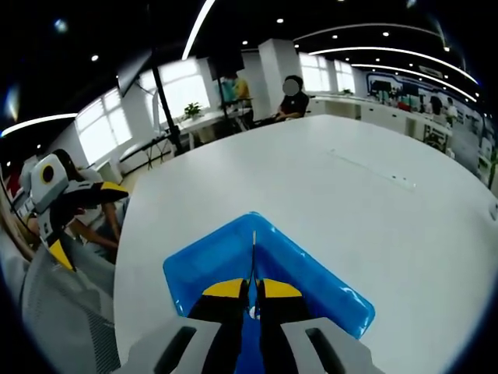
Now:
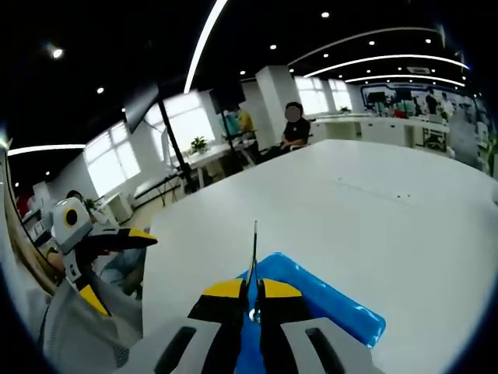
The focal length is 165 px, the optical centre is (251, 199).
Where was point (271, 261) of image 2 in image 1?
[246, 219]
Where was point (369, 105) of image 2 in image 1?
[373, 92]
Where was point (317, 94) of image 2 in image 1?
[321, 73]
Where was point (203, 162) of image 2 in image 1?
[195, 127]
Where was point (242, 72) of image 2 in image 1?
[244, 42]
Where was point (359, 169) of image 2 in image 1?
[354, 145]
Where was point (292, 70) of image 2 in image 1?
[297, 46]
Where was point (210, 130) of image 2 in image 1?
[206, 97]
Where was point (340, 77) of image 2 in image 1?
[347, 60]
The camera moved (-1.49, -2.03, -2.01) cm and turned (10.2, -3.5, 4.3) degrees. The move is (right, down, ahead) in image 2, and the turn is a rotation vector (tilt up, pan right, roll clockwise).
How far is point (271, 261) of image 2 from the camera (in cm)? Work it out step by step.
In image 1: (246, 219)
Lens distortion: small
Corrected for the turn = (246, 219) rotated by (-10.2, 3.5, -4.3) degrees = (259, 250)
Disparity in x = 259 - 271 = -12 px
Pixels from centre = 259 - 251 = 8 px
Depth = (focal length · move right - pixels from centre · move ahead) / disparity = (165 · (-1.49) - 8 · (-2.01)) / (-12) = (-245.85 - (-16.08)) / (-12) = -229.77 / (-12) = 19.1 cm
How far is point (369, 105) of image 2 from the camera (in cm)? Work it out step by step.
In image 1: (373, 92)
Lens distortion: too large to triangulate
Estimated depth ≈ 335.2 cm
